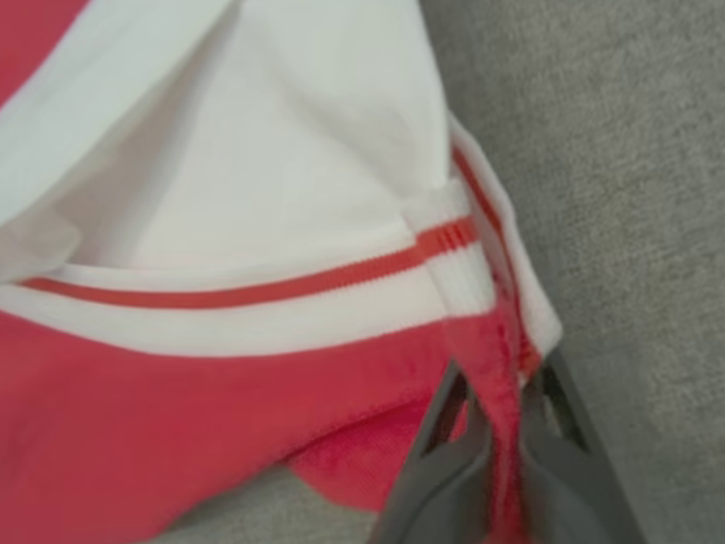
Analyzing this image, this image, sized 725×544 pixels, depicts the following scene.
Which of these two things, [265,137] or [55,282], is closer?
[265,137]

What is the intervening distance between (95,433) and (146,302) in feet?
0.125

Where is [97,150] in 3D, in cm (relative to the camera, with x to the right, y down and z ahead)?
(-5.5, -2.6, 14.9)

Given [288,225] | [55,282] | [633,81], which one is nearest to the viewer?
[633,81]

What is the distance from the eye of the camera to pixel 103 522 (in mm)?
163

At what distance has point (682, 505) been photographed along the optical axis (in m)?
0.083

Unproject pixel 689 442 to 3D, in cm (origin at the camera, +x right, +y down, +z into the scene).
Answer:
(4.6, 2.4, 8.3)

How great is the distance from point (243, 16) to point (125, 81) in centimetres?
3.1

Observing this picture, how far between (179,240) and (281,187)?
0.098 ft

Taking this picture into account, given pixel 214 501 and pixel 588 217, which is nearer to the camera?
pixel 588 217

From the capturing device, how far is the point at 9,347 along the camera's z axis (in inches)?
6.96

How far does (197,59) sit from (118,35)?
20mm

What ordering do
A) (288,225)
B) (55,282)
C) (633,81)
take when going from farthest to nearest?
(55,282) → (288,225) → (633,81)

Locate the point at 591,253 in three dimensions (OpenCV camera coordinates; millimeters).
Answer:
(34, -3, 93)

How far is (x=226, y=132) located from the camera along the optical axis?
138 millimetres

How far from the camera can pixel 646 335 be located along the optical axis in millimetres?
88

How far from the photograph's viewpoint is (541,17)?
10.2 centimetres

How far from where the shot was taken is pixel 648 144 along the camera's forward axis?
9.0 centimetres

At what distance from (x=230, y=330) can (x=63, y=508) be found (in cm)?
7.5

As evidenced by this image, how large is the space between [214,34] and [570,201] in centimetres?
8.3

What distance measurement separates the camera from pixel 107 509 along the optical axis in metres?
0.162

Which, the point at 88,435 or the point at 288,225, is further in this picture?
the point at 88,435

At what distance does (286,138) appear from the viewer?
129 millimetres
